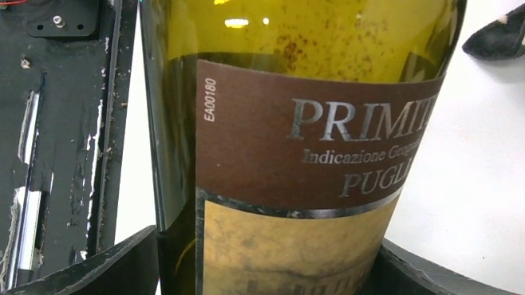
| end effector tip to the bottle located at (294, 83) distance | 95 millimeters |
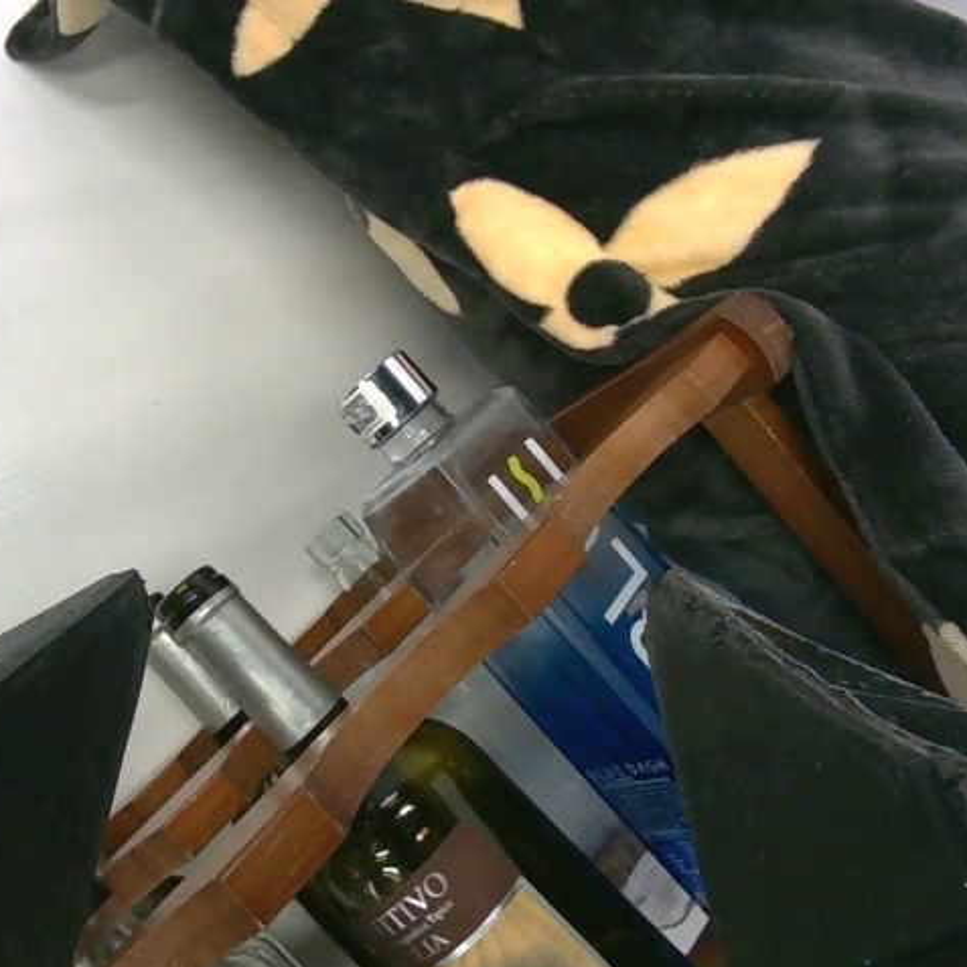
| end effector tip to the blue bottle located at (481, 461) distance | 162 millimeters |
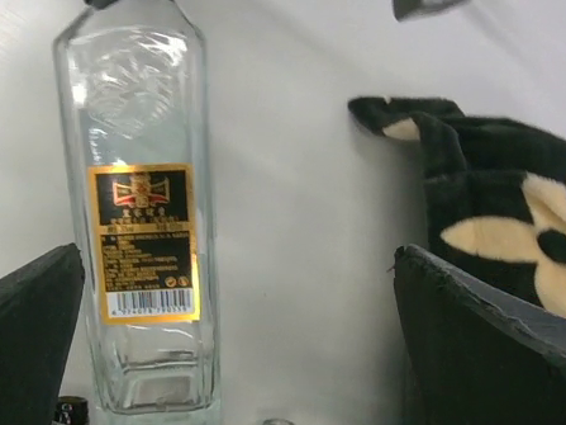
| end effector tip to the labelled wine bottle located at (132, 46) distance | 120 millimeters |
